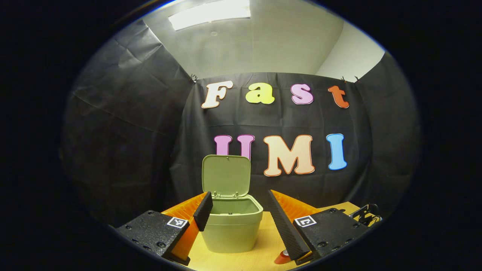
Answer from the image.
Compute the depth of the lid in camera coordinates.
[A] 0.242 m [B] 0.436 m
B

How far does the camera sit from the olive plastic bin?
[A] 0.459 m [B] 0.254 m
B

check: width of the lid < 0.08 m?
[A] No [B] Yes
A

